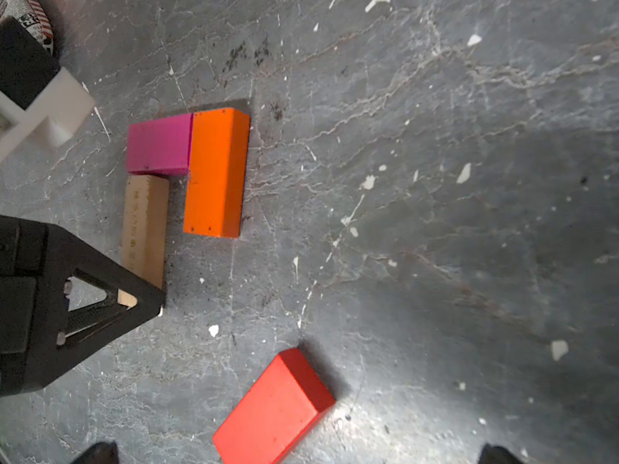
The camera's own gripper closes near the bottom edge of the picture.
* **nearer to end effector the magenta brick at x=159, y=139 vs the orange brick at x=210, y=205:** the orange brick
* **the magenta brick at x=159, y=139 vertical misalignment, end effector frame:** up: 4.7 cm
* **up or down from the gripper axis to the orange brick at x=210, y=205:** up
